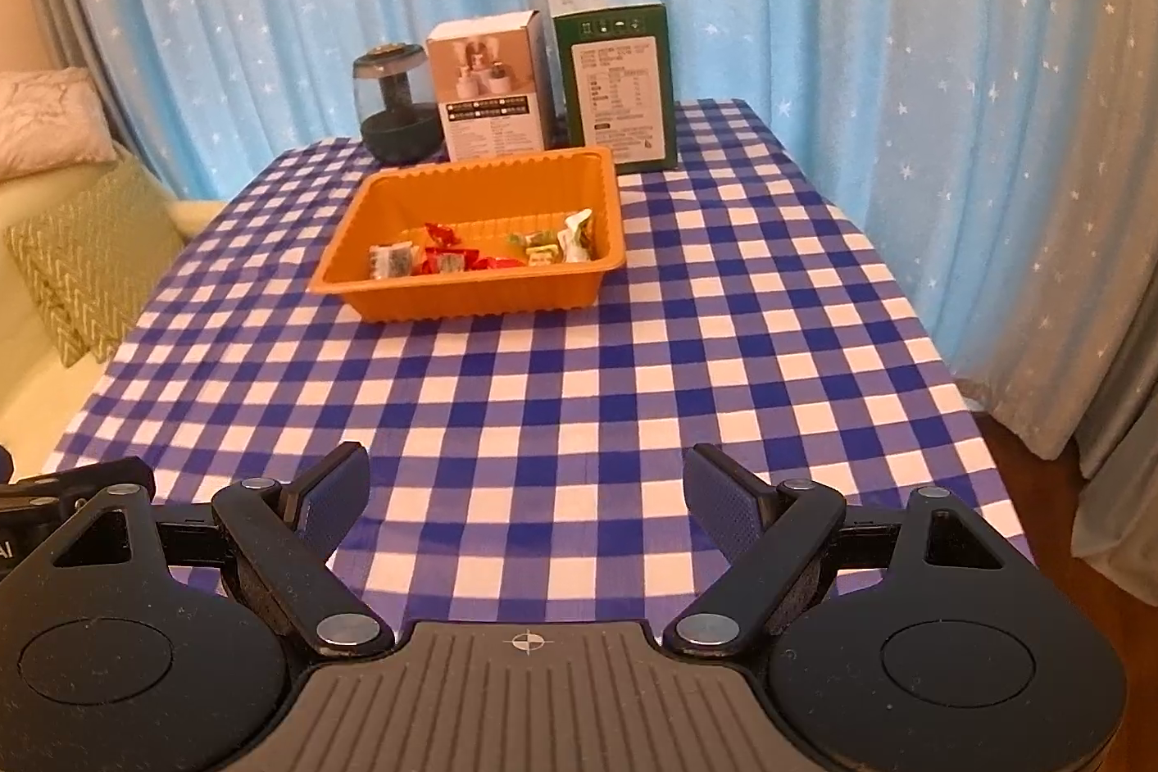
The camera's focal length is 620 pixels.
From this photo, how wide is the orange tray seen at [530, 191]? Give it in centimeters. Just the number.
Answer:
27.6
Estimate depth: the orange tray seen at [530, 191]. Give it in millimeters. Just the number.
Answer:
657
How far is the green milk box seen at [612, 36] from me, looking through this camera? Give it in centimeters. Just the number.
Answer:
63.1
